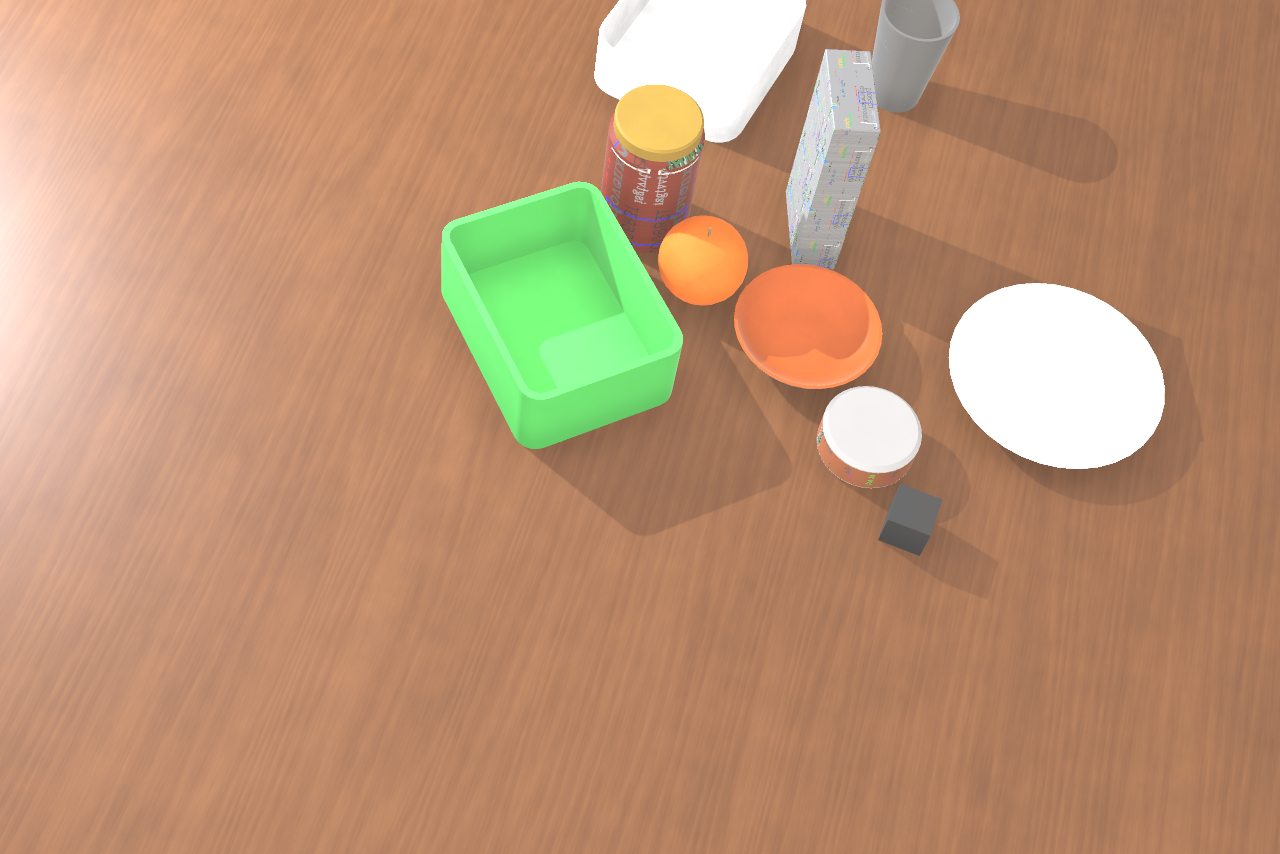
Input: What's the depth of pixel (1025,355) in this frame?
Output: 1.54 metres.
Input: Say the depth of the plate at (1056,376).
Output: 1.53 metres.
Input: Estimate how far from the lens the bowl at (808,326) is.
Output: 1.53 metres.
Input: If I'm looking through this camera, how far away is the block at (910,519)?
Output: 1.40 metres.
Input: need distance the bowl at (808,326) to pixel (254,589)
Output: 0.53 metres.
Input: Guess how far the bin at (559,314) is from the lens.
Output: 1.51 metres.
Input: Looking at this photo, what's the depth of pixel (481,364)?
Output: 1.46 metres.
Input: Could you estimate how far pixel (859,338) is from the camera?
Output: 1.52 metres.
